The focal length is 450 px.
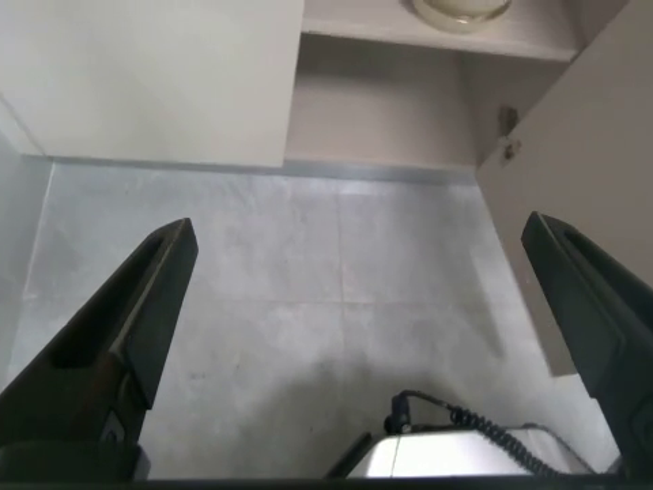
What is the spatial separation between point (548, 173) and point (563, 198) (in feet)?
0.16

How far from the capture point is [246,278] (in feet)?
2.61

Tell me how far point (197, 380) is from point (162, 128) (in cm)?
39.5

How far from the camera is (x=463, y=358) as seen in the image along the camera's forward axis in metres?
0.81

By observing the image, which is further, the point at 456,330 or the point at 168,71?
the point at 456,330

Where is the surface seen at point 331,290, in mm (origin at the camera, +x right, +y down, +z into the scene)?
(9, 83, 816)

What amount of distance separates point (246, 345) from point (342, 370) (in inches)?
6.66

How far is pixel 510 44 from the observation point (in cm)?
54.7

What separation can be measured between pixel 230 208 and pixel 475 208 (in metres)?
0.51

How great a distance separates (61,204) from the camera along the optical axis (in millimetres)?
769

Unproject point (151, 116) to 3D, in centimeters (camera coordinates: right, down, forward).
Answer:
(-23.8, -17.6, 60.7)

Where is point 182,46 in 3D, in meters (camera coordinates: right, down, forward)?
(-0.161, -0.223, 0.501)

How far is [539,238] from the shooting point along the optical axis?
12.4 centimetres

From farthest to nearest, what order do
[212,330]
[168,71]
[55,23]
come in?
[212,330]
[168,71]
[55,23]

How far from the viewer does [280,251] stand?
0.82 meters

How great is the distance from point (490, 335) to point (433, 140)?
1.259 feet

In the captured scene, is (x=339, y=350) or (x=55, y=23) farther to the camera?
(x=339, y=350)

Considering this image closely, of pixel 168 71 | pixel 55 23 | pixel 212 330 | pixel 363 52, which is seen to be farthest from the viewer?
pixel 363 52

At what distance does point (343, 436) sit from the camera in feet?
2.37

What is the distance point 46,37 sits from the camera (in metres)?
0.48

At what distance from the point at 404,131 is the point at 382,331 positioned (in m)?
0.37

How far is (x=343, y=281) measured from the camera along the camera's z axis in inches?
32.64

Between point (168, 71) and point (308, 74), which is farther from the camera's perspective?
point (308, 74)
